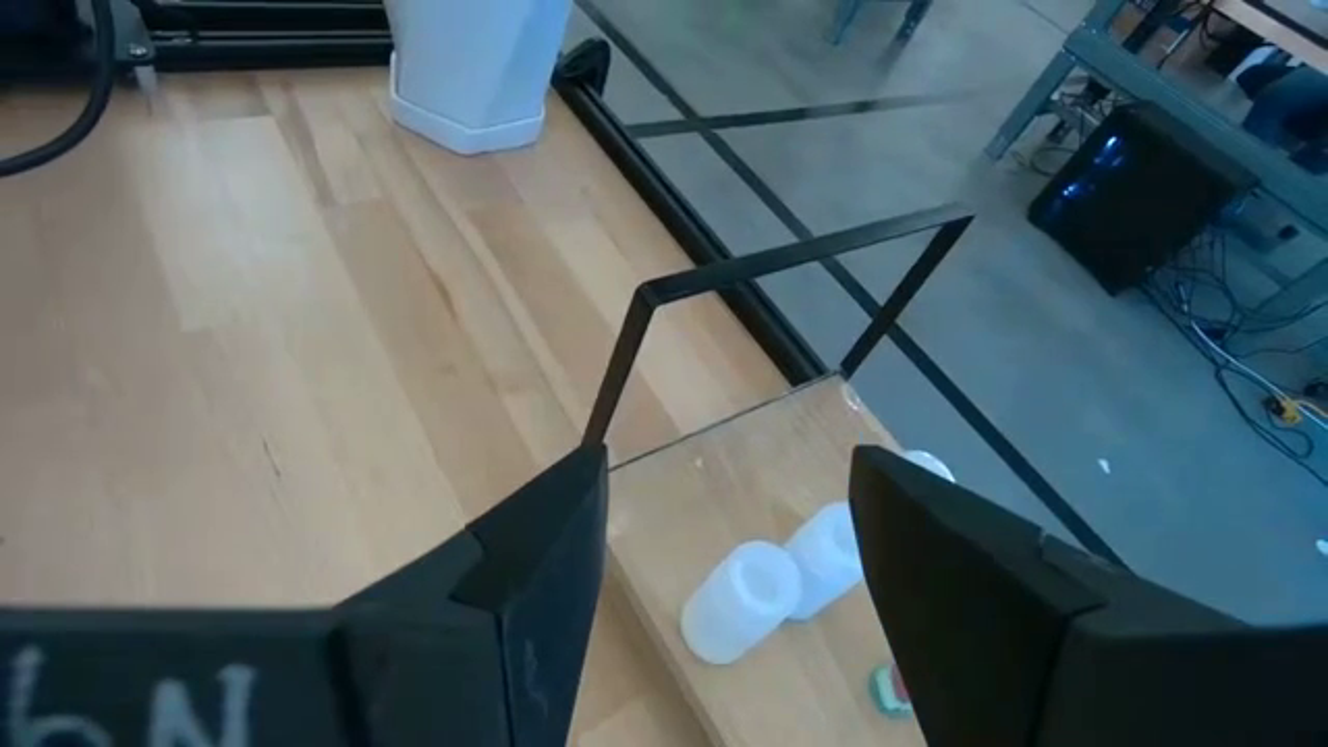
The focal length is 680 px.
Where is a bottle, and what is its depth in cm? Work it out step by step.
Position in the image: (739, 604)
Edge pixels: (711, 573), (769, 631)
Apparent size = √((769 - 711)² + (631 - 573)²) = 82 px
Real size ≈ 3.2 cm
Depth = focal length × real size / apparent size = 680 × 3.2 / 82 = 26.5 cm
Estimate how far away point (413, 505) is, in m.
0.347
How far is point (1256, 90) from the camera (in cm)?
250.0
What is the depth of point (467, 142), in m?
0.522
